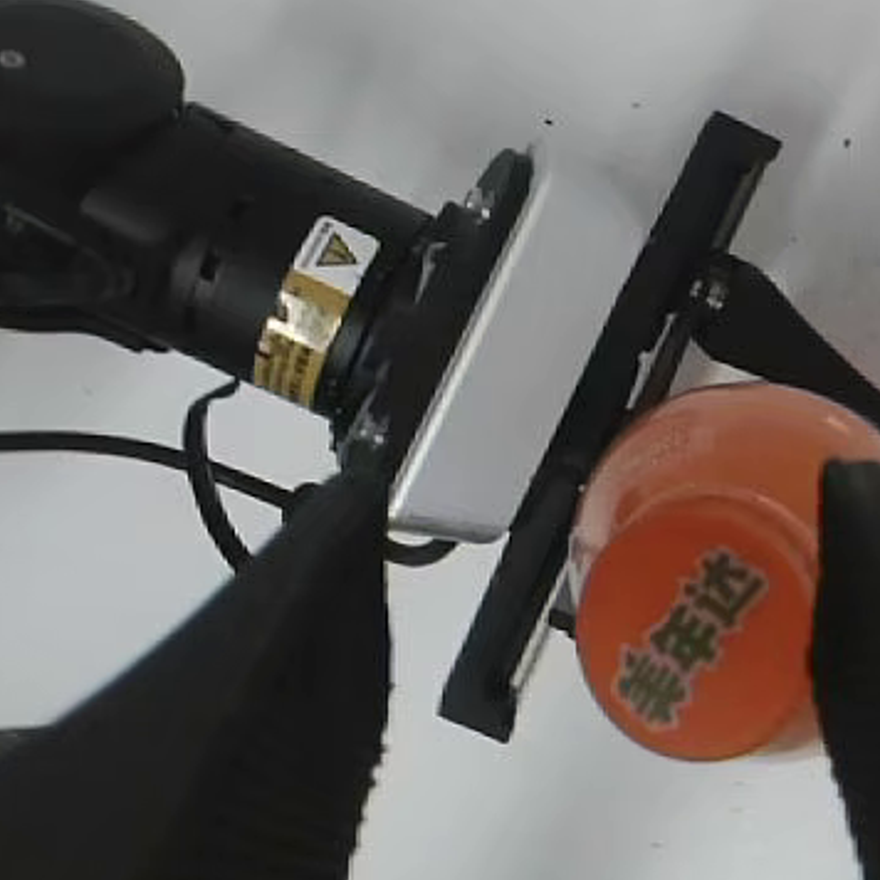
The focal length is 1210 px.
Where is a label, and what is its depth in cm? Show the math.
Location: (332, 260)
Edge pixels: (276, 391), (347, 225)
Size in the image = √((347 − 276)² + (391 − 225)²) = 181 px
Real size ≈ 4.1 cm
Distance from the camera = focal length × real size / size in the image = 1210 × 4.1 / 181 = 27.4 cm
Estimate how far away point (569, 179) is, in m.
0.207
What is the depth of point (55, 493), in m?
0.442
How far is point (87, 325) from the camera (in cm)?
28.5
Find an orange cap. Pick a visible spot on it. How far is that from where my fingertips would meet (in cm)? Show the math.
Where the fingertips would meet: pixel (604, 555), depth ≈ 12.1 cm
Orange cap: pixel (695, 616), depth ≈ 13.8 cm
Ahead = object depth − fingertip depth = 13.8 − 12.1 = 1.7 cm
Right of the fingertips ≈ 1.0 cm
Down from the fingertips ≈ 1.1 cm
Straight-line distance = √(ahead² + right² + down²) = √(1.7² + 1.0² + 1.1²) = 2.3 cm
